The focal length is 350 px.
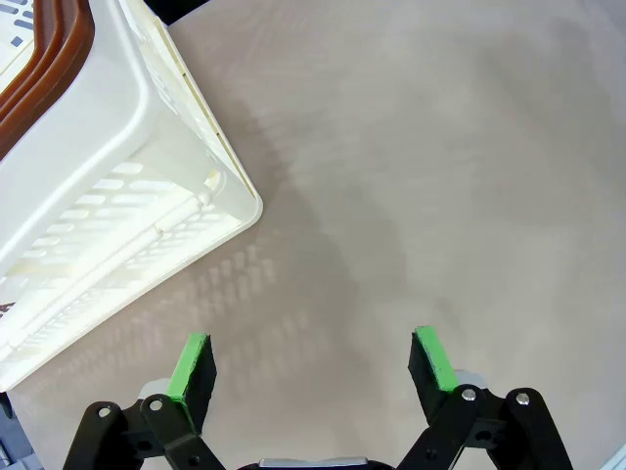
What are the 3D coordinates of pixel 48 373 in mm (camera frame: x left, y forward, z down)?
(267, 271, 134)

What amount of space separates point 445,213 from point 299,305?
0.126 m

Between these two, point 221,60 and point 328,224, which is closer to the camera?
point 328,224

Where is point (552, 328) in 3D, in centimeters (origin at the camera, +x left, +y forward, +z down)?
(-18.7, 22.7, 6.8)

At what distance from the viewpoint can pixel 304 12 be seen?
0.931 feet

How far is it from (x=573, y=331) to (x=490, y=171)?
0.482 feet

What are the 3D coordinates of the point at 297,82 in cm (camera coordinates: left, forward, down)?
(1.2, 27.4, -13.1)

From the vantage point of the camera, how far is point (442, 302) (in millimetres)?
241

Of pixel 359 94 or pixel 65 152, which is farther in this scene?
pixel 359 94

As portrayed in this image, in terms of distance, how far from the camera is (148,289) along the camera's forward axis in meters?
0.261

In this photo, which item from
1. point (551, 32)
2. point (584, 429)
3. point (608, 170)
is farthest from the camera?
point (551, 32)

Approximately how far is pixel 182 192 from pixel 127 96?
2.93 inches

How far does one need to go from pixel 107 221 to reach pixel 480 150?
25.7 cm

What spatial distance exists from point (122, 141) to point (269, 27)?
253 millimetres

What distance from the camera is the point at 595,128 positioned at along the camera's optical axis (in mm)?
239

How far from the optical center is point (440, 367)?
10.7 centimetres

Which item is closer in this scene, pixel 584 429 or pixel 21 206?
pixel 21 206

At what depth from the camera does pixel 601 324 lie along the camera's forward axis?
22.1 cm

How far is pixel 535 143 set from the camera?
0.245 m

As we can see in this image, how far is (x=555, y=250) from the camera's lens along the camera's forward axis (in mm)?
234

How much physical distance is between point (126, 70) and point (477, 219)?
0.789 ft

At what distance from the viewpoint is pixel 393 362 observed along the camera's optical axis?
24.0 centimetres

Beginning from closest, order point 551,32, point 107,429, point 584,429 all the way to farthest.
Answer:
point 107,429 < point 584,429 < point 551,32
